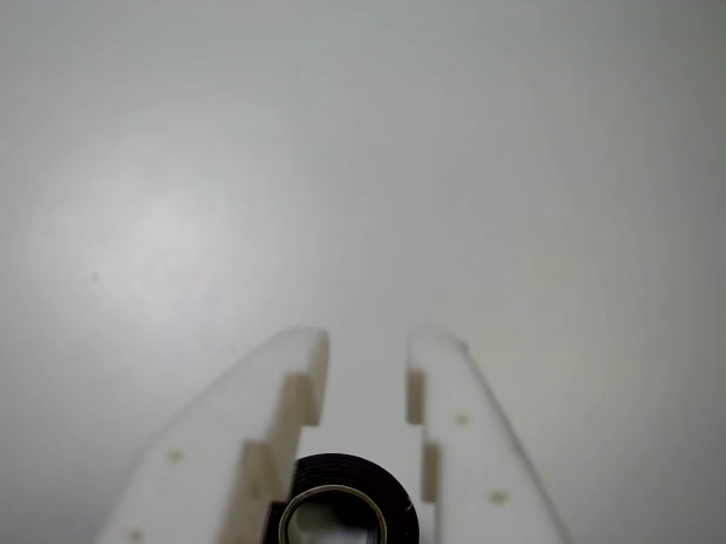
Tell me the distance between the camera and pixel <431, 308>. Use a full sentence. Relative to the camera, pixel <431, 308> sits at a depth of 244mm.
Depth reading at pixel <248, 337>? Use a full sentence. The camera's distance to pixel <248, 337> comes out to 238mm.
what is distance of pixel <494, 297> to the camera
Use a full sentence. Measured from the camera, pixel <494, 297> is 247mm away.
